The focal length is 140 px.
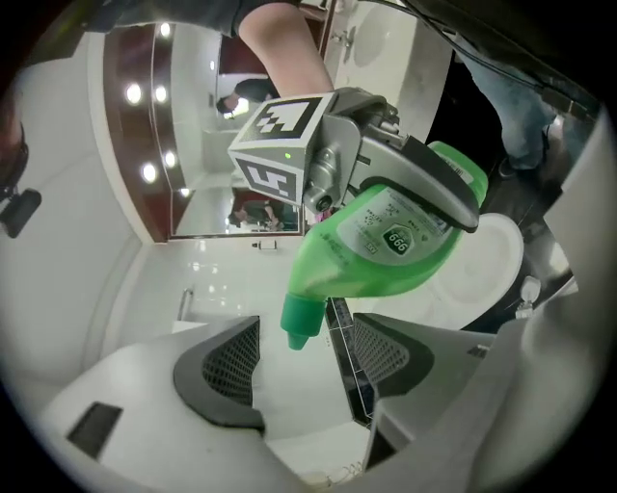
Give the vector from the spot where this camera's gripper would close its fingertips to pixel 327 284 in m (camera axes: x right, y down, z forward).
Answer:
(0.006, -0.025, -0.007)

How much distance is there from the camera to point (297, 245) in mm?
1075

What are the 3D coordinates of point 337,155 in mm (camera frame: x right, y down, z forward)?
(25, -74, 109)

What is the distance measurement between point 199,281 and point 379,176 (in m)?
0.976

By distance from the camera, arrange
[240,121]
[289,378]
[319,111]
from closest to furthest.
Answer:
[319,111]
[289,378]
[240,121]

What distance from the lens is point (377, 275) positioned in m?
0.097

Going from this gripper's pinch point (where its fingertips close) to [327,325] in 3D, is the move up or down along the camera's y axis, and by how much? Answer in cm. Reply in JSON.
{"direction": "down", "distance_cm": 37.4}

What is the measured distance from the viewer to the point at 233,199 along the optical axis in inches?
46.97

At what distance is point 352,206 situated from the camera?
4.46 inches

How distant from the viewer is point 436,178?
8.0 centimetres

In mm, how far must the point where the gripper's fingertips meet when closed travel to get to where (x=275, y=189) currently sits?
116

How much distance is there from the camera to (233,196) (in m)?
1.199

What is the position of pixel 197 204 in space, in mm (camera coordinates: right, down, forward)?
(-1010, -371, 1132)

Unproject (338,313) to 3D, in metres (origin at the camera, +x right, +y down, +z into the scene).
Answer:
(0.177, 0.385, 0.763)

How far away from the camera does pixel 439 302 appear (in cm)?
52.7

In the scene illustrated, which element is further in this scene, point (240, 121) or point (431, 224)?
point (240, 121)

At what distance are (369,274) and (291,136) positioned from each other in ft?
0.382

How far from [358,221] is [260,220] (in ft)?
3.638

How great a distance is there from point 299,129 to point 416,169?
9.2 cm

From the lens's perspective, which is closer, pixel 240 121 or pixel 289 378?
pixel 289 378

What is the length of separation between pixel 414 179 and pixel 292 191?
10.3 cm

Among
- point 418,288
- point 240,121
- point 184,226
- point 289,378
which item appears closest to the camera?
point 289,378

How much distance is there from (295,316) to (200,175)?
8.328ft

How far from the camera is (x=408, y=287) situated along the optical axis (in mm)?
95

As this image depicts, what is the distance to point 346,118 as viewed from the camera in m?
0.086

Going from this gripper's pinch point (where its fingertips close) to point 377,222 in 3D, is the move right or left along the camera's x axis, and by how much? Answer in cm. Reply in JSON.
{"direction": "right", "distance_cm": 4.5}
